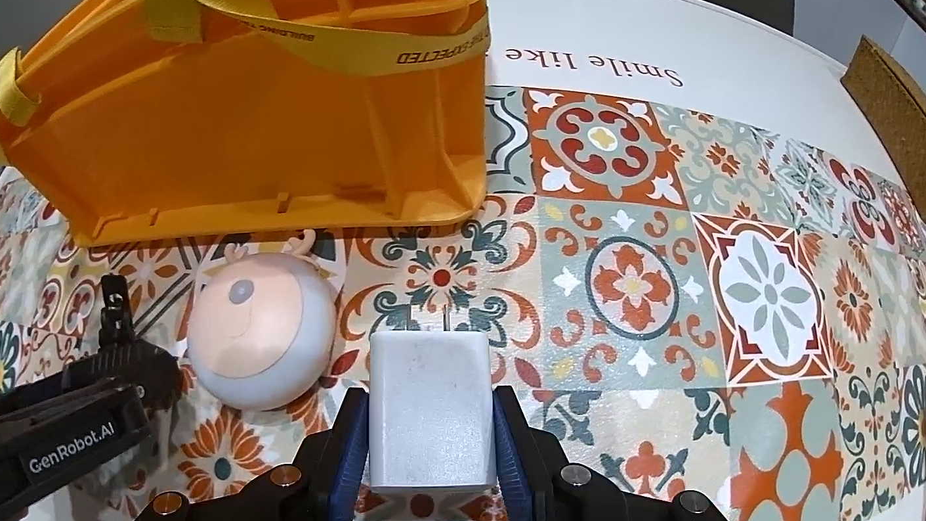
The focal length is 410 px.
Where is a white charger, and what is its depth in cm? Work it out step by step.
Pixel: (432, 413)
Opposite edges: (431, 330), (432, 490)
Span in pixels = √((432 - 431)² + (490 - 330)²) = 160 px
Actual span ≈ 4.6 cm
Depth = focal length × actual span / span in pixels = 410 × 4.6 / 160 = 11.8 cm
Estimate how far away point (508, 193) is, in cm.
20.4
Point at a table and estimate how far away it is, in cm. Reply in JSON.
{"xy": [619, 35], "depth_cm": 27.9}
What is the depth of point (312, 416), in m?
0.164
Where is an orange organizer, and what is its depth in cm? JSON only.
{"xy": [252, 134], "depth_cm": 14.9}
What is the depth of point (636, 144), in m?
0.217
